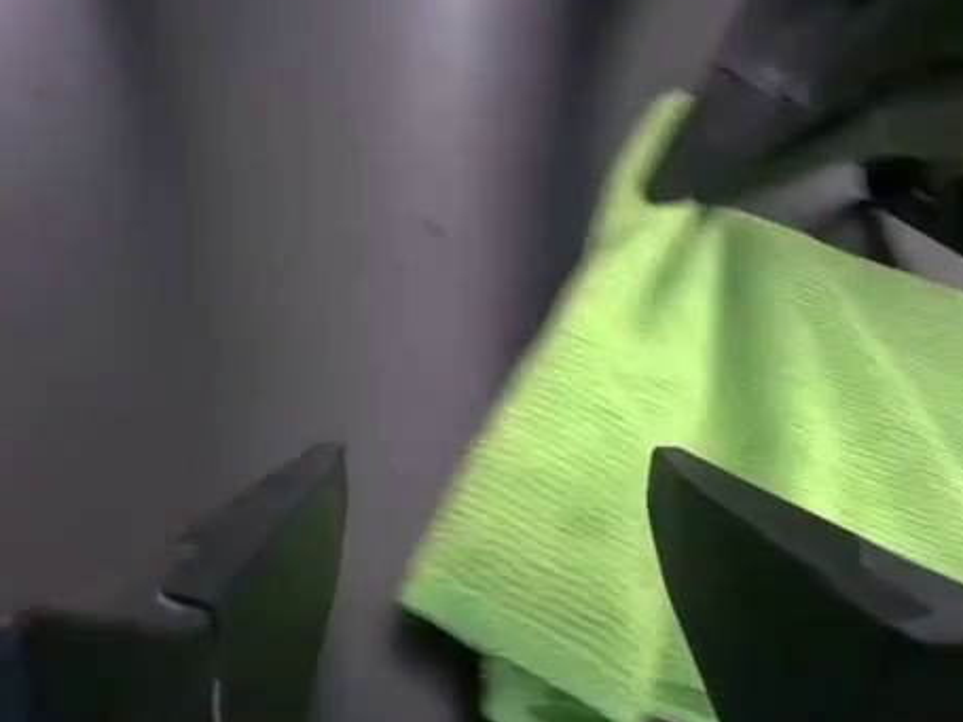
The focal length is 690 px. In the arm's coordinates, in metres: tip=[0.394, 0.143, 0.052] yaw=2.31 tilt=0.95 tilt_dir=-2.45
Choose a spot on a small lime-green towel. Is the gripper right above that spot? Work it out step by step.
Small lime-green towel: at (904, 403)
Where the gripper would land: (474, 555)
Error right in the picture ~ 0.125 m
Error up in the picture ~ 0.050 m
Picture right, in the arm's axes = (cos(yaw), sin(yaw)) = (cos(2.31), sin(2.31)) = (-0.674, 0.739)
Picture up, in the arm's axes = (-sin(yaw), cos(yaw)) = (-0.739, -0.674)
Move = error right * picture right + error up * picture up = 0.125 * (-0.674, 0.739) + 0.050 * (-0.739, -0.674) = (-0.121, 0.059) m
Goal = tip + move = (0.394, 0.143) + (-0.121, 0.059) = (0.273, 0.202) m
Length of the move = sqrt((-0.121)**2 + 0.059**2) = 0.135 m
Lined up (within 0.02 m)? 0.135 >= 0.02, so no
